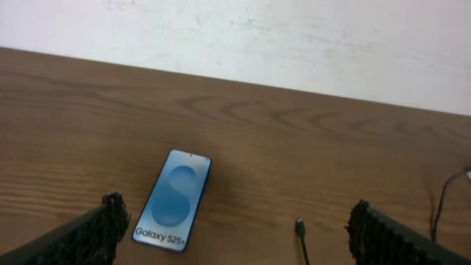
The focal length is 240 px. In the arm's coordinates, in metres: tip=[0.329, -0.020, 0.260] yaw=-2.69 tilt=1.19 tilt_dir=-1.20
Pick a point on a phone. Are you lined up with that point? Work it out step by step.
Phone: pixel (163, 229)
Going straight down, the gripper lands: below the image
Error right in the image ≈ -0.050 m
Error up in the image ≈ 0.080 m
Image right, in the arm's axes = (cos(yaw), sin(yaw)) = (cos(-2.69), sin(-2.69)) = (-0.900, -0.436)
Image up, in the arm's axes = (-sin(yaw), cos(yaw)) = (0.436, -0.900)
Move = error right · image right + error up · image up = -0.050 · (-0.900, -0.436) + 0.080 · (0.436, -0.900) = (0.080, -0.050) m
New position = tip + move = (0.329, -0.020) + (0.080, -0.050) = (0.409, -0.070) m
Distance to move = √(0.080² + (-0.050)²) = 0.094 m
Lined up (within 0.02 m)? 0.094 ≥ 0.02, so no
